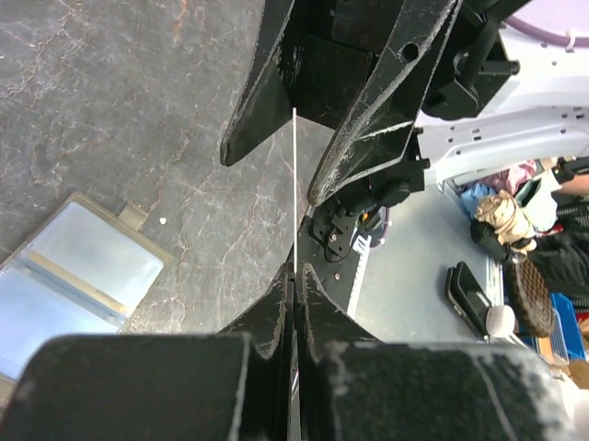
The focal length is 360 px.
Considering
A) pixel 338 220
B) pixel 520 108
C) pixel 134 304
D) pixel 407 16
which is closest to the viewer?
pixel 407 16

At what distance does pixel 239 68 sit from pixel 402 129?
37.5 centimetres

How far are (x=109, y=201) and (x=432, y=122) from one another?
14.43 inches

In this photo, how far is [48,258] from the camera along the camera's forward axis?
0.281 m

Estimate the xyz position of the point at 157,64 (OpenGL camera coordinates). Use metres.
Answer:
(-0.166, 0.183, -0.417)

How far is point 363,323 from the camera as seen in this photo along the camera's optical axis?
0.511 metres

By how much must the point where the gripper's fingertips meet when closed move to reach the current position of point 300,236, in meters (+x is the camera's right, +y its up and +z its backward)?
(0.003, 0.000, -0.330)

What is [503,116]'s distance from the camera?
0.410 meters

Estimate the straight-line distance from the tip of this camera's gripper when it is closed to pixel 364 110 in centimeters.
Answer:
7.8

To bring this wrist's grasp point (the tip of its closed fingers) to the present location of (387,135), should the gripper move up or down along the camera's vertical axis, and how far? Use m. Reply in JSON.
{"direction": "up", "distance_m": 0.069}

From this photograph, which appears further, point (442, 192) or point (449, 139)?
point (442, 192)

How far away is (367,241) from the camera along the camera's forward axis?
57.7 cm

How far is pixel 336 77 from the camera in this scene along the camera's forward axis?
0.210 metres

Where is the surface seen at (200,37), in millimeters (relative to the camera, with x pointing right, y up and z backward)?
(-133, 245, -475)

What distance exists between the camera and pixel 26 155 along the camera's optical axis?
30.1cm

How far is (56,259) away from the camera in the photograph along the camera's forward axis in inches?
11.19

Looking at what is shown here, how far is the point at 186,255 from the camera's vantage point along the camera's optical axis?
369 mm

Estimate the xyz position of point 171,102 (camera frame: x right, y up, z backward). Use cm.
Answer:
(-14.8, 13.7, -41.3)

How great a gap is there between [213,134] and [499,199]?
64.3cm

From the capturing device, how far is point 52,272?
28.0 cm

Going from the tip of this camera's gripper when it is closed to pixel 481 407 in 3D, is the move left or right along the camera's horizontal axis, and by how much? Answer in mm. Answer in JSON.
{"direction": "right", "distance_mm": 17}

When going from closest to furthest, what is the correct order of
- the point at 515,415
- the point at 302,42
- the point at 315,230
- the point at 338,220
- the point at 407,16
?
1. the point at 515,415
2. the point at 407,16
3. the point at 302,42
4. the point at 315,230
5. the point at 338,220

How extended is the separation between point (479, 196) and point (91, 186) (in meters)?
0.799

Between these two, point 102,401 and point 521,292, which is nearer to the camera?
point 102,401

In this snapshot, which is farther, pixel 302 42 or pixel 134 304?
pixel 134 304

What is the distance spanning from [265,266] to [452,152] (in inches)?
10.19

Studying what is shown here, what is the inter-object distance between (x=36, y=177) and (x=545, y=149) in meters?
0.508
